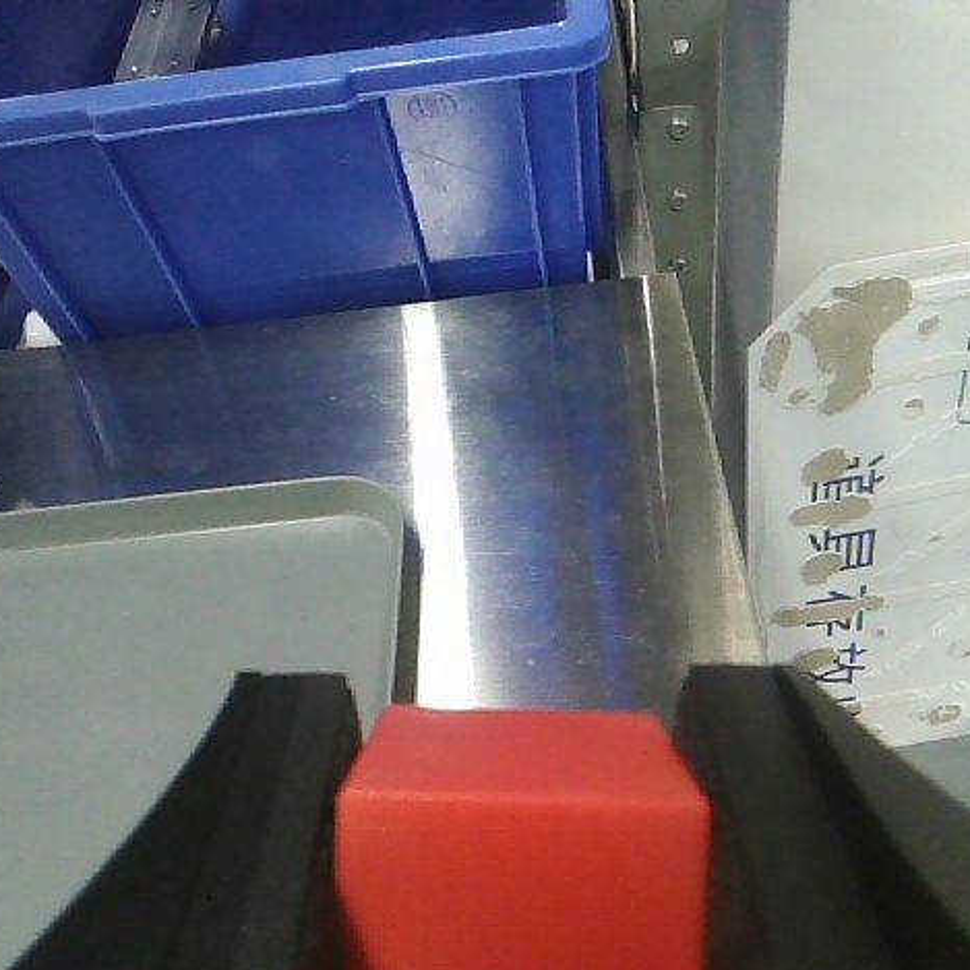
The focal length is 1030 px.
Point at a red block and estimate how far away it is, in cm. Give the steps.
Location: (522, 849)
Edge pixels: (338, 850), (708, 850)
Size in the image = 708 - 338 = 370 px
Real size: about 3.2 cm
Distance = focal length * real size / size in the image = 1030 * 3.2 / 370 = 8.9 cm
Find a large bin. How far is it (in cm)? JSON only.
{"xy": [371, 154], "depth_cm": 50.2}
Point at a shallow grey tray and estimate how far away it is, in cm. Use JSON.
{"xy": [48, 656], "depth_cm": 41.7}
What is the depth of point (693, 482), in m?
0.439
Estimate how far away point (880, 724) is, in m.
1.175
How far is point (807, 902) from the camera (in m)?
0.080
